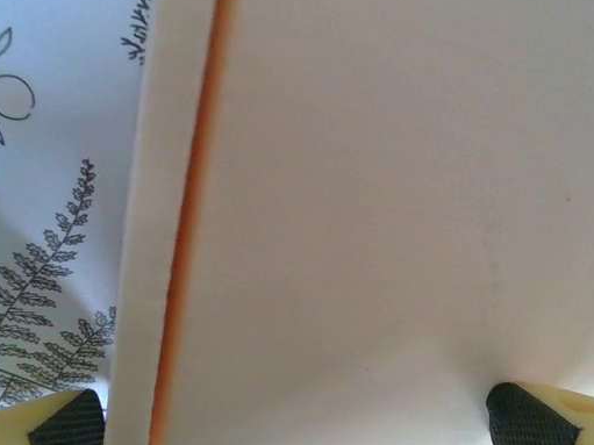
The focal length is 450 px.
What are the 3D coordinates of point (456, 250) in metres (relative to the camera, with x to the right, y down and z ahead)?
(0.035, 0.006, 0.099)

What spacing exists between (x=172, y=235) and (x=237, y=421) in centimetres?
4.3

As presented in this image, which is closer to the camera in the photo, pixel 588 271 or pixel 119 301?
pixel 119 301

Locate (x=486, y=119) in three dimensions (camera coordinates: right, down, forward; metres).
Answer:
(0.039, -0.021, 0.096)

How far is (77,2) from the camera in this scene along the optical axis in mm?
75

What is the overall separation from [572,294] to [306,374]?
7.0cm

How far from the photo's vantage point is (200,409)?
0.09 m

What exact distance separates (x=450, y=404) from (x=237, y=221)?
0.07 metres

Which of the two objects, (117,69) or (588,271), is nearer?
(117,69)

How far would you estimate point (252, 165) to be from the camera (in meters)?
0.09

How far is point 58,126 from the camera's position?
0.08 metres

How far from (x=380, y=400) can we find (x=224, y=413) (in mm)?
35

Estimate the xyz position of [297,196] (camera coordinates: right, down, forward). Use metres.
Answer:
(0.000, -0.005, 0.089)

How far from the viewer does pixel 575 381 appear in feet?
0.39

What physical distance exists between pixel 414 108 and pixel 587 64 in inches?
1.71

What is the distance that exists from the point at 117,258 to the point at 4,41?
0.141 feet

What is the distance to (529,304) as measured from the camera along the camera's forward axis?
10.8 cm

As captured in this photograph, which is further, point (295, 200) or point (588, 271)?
point (588, 271)

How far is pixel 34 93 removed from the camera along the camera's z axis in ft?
0.25

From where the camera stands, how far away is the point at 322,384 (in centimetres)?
9.8

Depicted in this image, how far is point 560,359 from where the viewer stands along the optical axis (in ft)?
0.38
